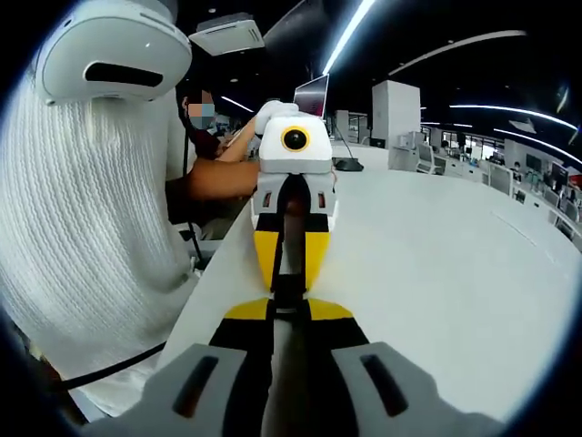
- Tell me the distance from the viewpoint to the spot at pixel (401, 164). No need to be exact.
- 3.8 meters
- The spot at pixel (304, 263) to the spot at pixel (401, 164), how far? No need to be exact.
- 4.6 meters
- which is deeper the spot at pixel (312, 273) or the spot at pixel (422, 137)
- the spot at pixel (422, 137)
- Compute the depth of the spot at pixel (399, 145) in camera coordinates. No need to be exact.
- 3.8 meters
